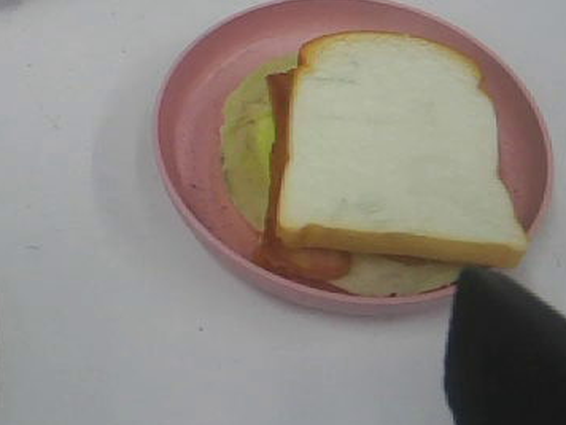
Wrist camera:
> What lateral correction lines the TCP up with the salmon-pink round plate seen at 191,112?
left by 1.0 centimetres
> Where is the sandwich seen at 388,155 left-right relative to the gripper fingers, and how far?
right by 8.6 centimetres
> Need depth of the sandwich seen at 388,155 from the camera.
38.0 centimetres
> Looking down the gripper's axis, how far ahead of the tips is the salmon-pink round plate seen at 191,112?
32.3 centimetres
